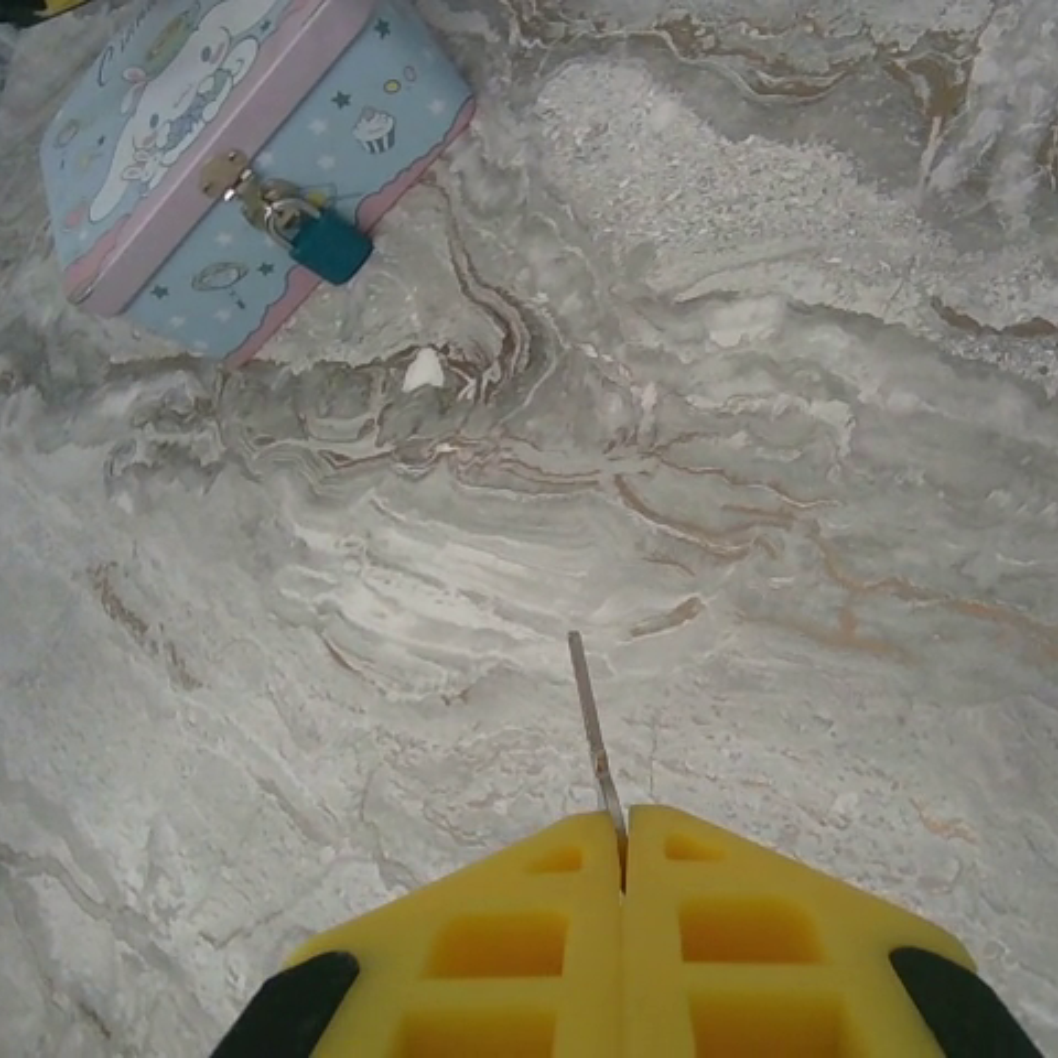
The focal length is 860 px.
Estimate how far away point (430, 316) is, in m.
0.34
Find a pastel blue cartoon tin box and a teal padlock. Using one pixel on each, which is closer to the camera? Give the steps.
Pastel blue cartoon tin box: at (228, 153), depth ≈ 31.8 cm
Teal padlock: at (316, 236), depth ≈ 35.2 cm
Compare the depths: 31.8 < 35.2
Closer to the camera: pastel blue cartoon tin box
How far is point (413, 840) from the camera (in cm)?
27.9
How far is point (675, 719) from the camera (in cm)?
24.0
